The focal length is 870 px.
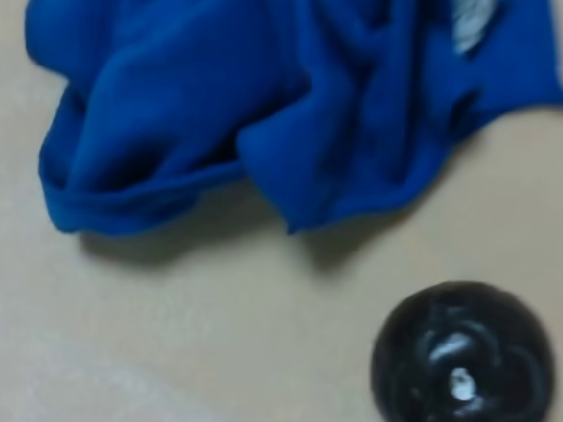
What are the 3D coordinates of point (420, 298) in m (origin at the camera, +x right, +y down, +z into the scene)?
(0.042, 0.026, 0.264)

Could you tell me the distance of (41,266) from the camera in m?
0.312

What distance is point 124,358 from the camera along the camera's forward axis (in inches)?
12.11

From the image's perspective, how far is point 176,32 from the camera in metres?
0.254

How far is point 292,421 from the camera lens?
0.300 metres

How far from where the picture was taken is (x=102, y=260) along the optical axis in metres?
0.309

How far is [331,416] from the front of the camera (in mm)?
298

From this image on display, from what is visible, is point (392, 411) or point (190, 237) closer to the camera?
point (392, 411)

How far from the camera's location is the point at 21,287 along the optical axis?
0.313 meters

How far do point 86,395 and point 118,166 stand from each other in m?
0.091

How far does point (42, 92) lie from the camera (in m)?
0.314

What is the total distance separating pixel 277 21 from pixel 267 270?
87mm

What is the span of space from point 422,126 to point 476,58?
30 mm

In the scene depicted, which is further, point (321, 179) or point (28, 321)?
point (28, 321)

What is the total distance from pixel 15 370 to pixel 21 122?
88mm

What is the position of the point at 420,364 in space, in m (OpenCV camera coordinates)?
(0.040, 0.045, 0.252)

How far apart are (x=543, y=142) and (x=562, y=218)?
0.026 m

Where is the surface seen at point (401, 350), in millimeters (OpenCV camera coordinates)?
(35, 41, 257)

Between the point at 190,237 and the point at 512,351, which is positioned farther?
the point at 190,237

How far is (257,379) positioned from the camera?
0.988 feet

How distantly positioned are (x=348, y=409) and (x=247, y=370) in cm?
3.7
